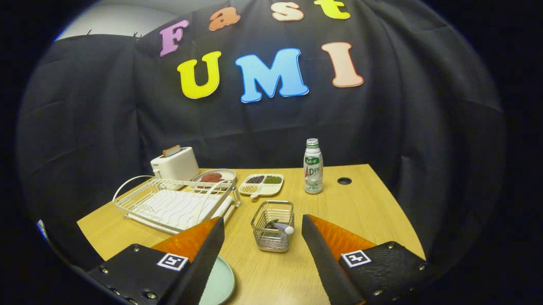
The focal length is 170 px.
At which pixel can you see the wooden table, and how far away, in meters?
(372, 208), 0.392 meters

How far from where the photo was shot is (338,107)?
0.749 metres

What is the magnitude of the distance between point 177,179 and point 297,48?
0.915 m

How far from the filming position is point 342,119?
0.762 m

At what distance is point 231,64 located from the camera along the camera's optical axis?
0.768 m

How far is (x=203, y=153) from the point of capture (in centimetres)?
94.3

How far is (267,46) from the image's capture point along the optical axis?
0.709 metres

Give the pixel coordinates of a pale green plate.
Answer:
[218,286]

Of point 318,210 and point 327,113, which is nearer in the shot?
point 318,210

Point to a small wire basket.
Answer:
[272,226]

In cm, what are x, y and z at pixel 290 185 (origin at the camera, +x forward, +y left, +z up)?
(62.7, -7.2, -14.3)

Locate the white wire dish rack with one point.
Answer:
(175, 203)

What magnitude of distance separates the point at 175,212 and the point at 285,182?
0.422 meters

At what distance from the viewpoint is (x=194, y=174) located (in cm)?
76.5

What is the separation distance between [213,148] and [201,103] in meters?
0.304

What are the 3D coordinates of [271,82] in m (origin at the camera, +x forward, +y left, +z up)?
(0.770, -0.002, 0.398)

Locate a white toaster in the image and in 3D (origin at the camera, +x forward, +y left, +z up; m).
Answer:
(176, 163), at (0.650, 0.408, -0.056)

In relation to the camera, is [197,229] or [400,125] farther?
[400,125]

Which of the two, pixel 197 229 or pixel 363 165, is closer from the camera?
pixel 197 229

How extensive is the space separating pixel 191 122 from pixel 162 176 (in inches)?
17.30

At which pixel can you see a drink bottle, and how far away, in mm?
(312,166), 501 mm

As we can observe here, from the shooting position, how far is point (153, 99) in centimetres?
88.4

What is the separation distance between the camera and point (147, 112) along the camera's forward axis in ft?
3.005
